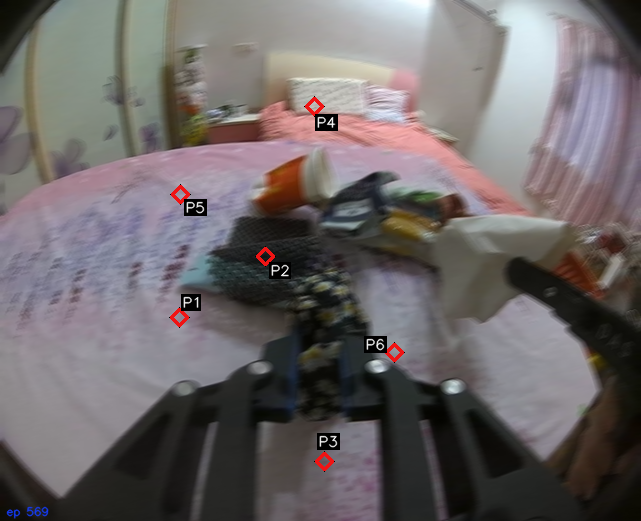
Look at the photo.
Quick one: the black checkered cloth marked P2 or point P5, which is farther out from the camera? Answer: point P5
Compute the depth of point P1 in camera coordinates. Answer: 6.5 inches
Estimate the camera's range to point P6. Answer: 6.5 inches
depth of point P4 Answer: 68.5 inches
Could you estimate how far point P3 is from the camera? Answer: 4.2 inches
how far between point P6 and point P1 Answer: 6.5 inches
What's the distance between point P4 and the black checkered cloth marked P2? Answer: 79.3 inches
